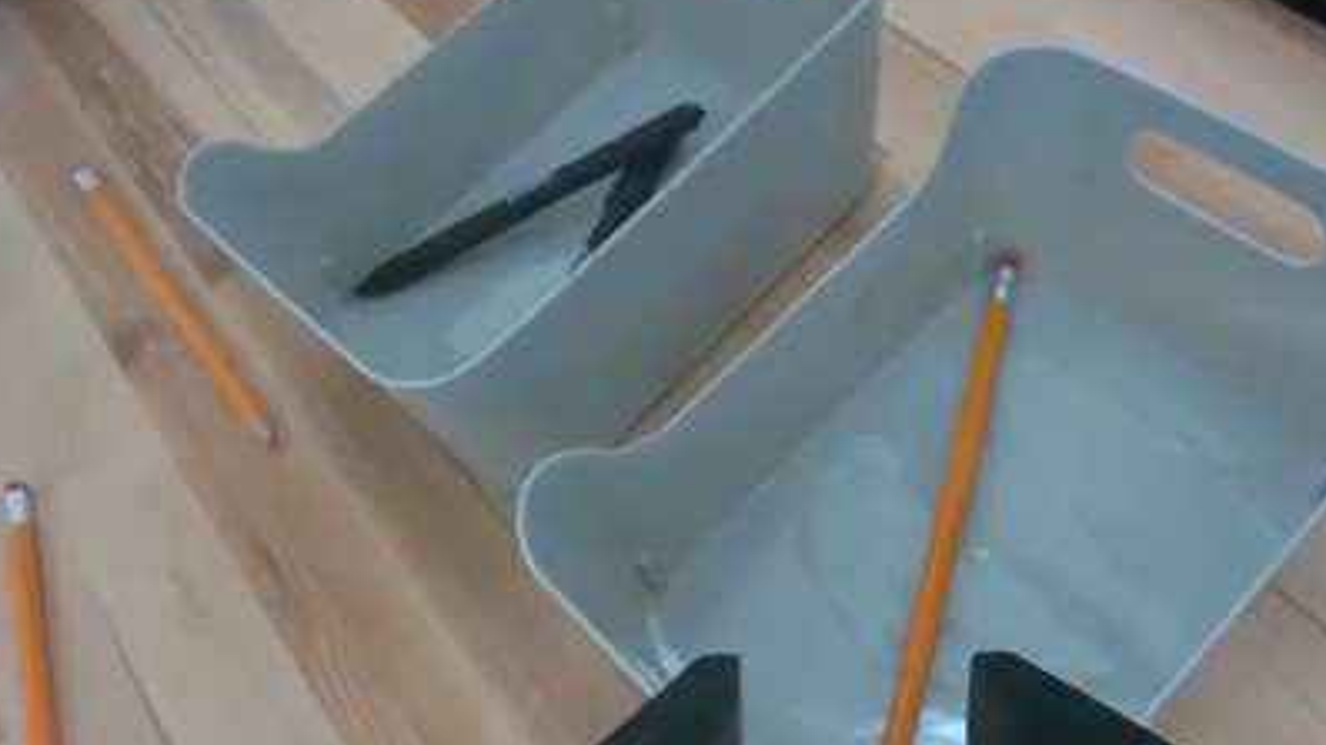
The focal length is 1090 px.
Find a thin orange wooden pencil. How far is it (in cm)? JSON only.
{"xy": [31, 629], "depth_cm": 35.4}
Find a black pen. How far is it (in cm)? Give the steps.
Pixel: (649, 141)
Opposite edges: (356, 289), (702, 116)
Apparent size = √((702 - 356)² + (289 - 116)²) = 387 px
True size ≈ 13.8 cm
Depth = focal length · true size / apparent size = 1090 · 13.8 / 387 = 38.9 cm
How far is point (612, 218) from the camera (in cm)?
38.3
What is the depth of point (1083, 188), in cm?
31.1
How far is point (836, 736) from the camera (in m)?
0.293
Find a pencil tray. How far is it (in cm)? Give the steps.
Pixel: (1227, 352)
Opposite edges: (839, 267), (1220, 632)
Apparent size = √((1220 - 839)² + (632 - 267)²) = 528 px
True size ≈ 14.2 cm
Depth = focal length · true size / apparent size = 1090 · 14.2 / 528 = 29.3 cm
